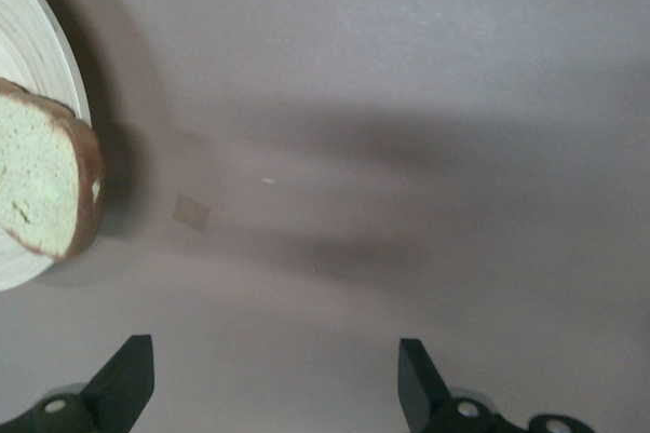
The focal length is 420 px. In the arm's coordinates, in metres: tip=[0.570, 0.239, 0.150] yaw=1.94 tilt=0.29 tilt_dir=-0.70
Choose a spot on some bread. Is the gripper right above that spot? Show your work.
Bread: pixel (30, 178)
Where the gripper would land: (342, 226)
Error right in the picture: about -0.211 m
Error up in the picture: about 0.039 m
Picture right, in the arm's axes = (cos(yaw), sin(yaw)) = (cos(1.94), sin(1.94)) = (-0.361, 0.933)
Picture up, in the arm's axes = (-sin(yaw), cos(yaw)) = (-0.933, -0.361)
Move = error right * picture right + error up * picture up = -0.211 * (-0.361, 0.933) + 0.039 * (-0.933, -0.361) = (0.040, -0.211) m
Target = tip + move = (0.570, 0.239) + (0.040, -0.211) = (0.610, 0.028) m
Length of the move = sqrt(0.040^2 + (-0.211)^2) = 0.215 m
Lined up (within 0.02 m)? 0.215 >= 0.02, so no
